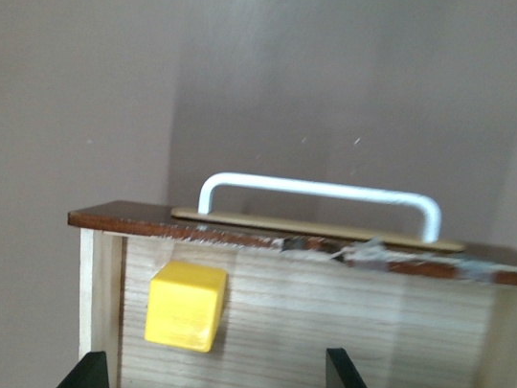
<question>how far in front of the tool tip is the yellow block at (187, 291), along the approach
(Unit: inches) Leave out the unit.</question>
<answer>3.8</answer>
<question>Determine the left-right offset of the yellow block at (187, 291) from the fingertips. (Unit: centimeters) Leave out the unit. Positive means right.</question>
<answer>-2.7</answer>
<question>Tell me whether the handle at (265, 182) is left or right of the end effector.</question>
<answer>right</answer>
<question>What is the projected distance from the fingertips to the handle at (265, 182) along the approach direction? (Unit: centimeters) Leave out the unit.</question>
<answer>10.2</answer>
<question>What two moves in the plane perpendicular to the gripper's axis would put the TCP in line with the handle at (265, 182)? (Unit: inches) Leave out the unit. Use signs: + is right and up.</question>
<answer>[1.1, 3.0]</answer>
